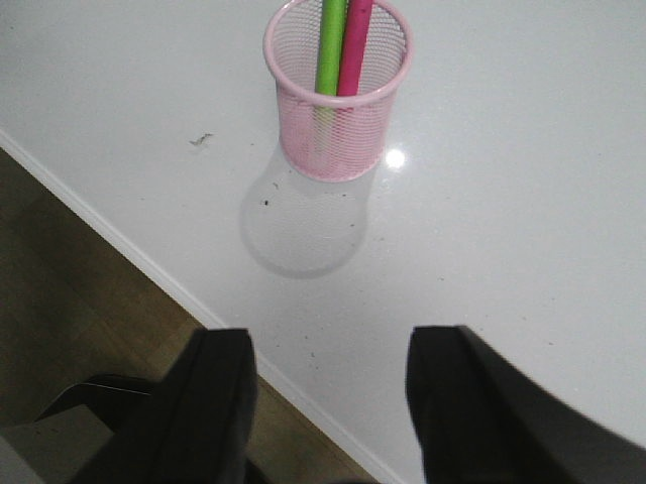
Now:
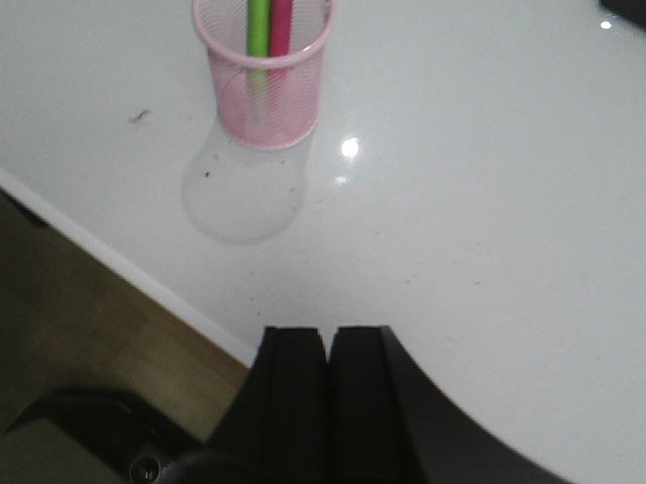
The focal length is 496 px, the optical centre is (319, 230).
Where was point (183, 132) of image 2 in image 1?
[244, 158]
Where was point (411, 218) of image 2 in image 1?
[475, 262]
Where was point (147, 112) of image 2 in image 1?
[209, 135]
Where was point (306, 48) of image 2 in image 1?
[382, 90]
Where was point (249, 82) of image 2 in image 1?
[316, 117]
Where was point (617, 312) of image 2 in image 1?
out of view
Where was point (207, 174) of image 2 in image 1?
[266, 203]
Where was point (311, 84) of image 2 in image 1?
[381, 120]
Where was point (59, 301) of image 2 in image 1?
[103, 291]
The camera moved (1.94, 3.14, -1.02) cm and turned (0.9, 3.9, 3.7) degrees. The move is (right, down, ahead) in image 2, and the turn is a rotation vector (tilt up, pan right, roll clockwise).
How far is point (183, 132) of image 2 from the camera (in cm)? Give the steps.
In image 1: (244, 158)
Lens distortion: small
With the camera's turn undone = (244, 158) rotated by (-0.9, -3.9, -3.7) degrees = (205, 171)
Disparity in y = 171 - 132 = 39 px
Pixels from centre = 171 - 230 = -59 px
Depth = (focal length * move down - pixels from centre * move ahead) / disparity = (496 * 3.14 - (-59) * (-1.02)) / 39 = (1557.44 - 60.18) / 39 = 1497.26 / 39 = 38.4 cm
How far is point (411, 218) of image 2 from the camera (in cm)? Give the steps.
In image 1: (475, 262)
Lens distortion: small
With the camera's turn undone = (475, 262) rotated by (-0.9, -3.9, -3.7) degrees = (441, 260)
Disparity in y = 260 - 218 = 42 px
Pixels from centre = 260 - 230 = 30 px
Depth = (focal length * move down - pixels from centre * move ahead) / disparity = (496 * 3.14 - 30 * (-1.02)) / 42 = (1557.44 - (-30.6)) / 42 = 1588.04 / 42 = 37.8 cm
